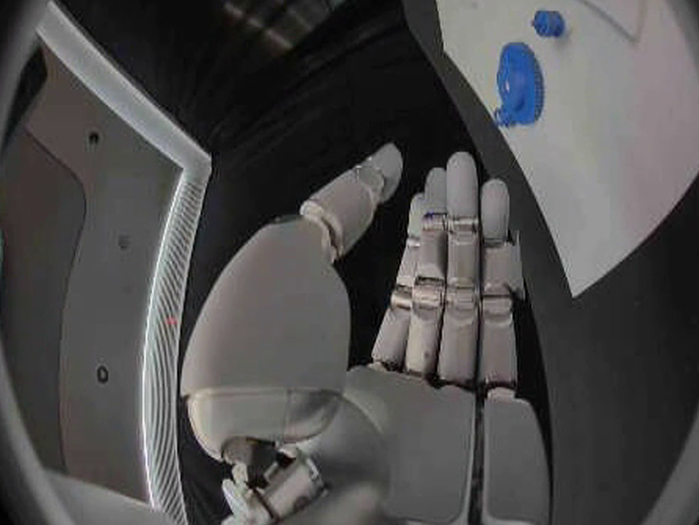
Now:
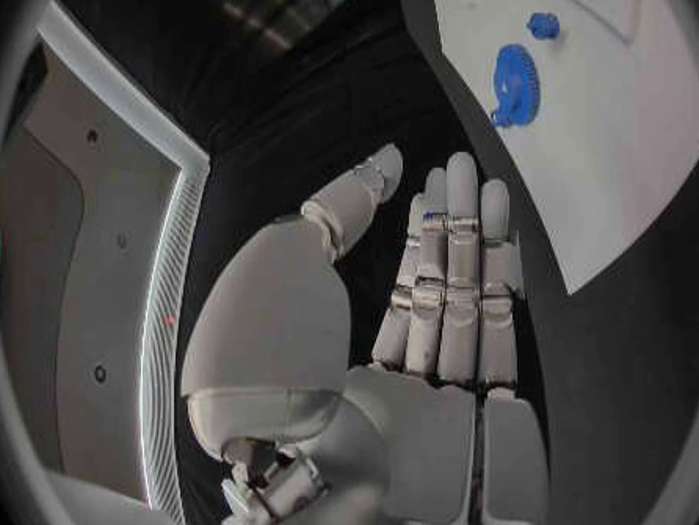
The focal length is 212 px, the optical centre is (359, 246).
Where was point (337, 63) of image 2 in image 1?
[338, 63]
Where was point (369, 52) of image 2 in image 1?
[369, 52]
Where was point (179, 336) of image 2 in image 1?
[181, 336]
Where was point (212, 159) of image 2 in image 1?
[214, 159]
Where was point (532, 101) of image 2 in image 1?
[535, 99]
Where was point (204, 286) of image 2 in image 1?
[205, 286]
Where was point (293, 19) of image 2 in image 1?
[294, 19]
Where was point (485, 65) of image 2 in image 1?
[487, 63]
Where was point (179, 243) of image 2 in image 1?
[181, 245]
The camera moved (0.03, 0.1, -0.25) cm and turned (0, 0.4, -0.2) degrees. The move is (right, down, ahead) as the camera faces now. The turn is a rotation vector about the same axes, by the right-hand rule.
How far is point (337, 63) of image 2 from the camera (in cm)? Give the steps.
In image 1: (338, 63)
Lens distortion: too large to triangulate
Depth by eye ≈ 111.2 cm
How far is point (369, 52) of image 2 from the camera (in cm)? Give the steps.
In image 1: (369, 52)
Lens distortion: too large to triangulate
Depth by eye ≈ 102.1 cm
